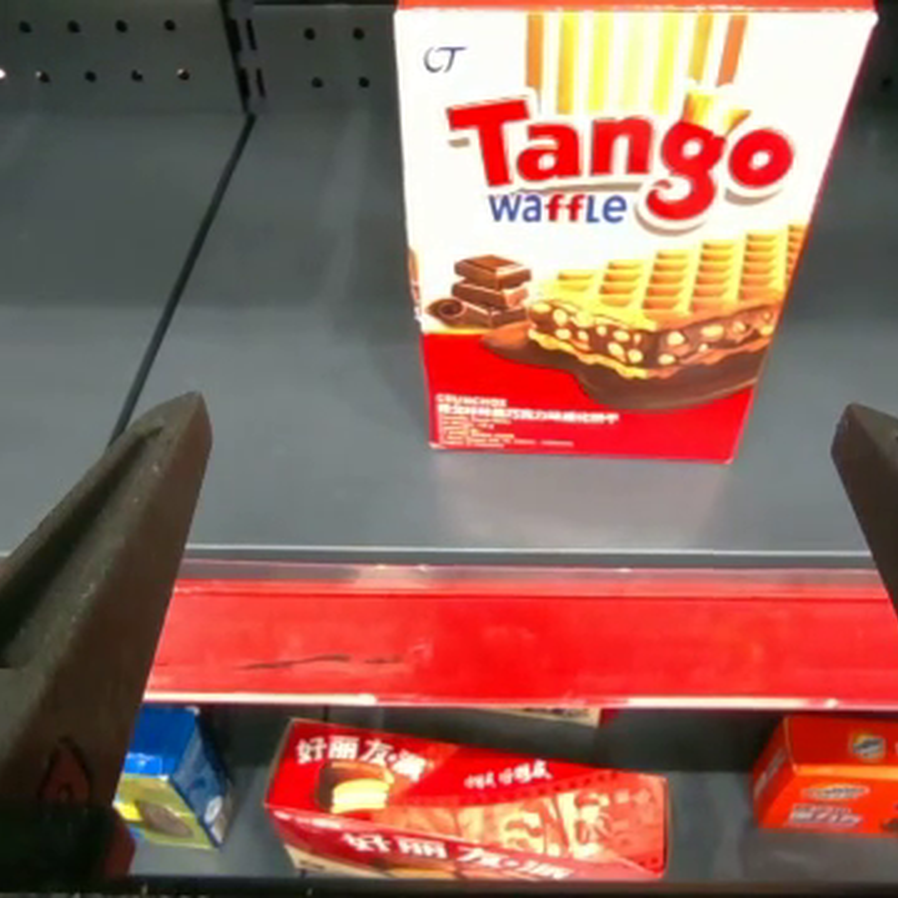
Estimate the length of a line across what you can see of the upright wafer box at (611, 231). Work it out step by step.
Physical size ≈ 9.7 cm
Endpoints: (407, 231), (809, 231)
Size in pixels = 809 - 407 = 402 px
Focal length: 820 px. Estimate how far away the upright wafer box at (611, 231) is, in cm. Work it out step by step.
Distance from the camera = focal length × physical size / size in pixels = 820 × 9.7 / 402 = 19.8 cm
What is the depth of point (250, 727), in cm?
60.8
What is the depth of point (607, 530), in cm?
24.1
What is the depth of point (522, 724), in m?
0.602
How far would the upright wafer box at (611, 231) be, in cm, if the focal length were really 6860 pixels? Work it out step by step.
Distance from the camera = focal length × physical size / size in pixels = 6860 × 9.7 / 402 = 165.5 cm
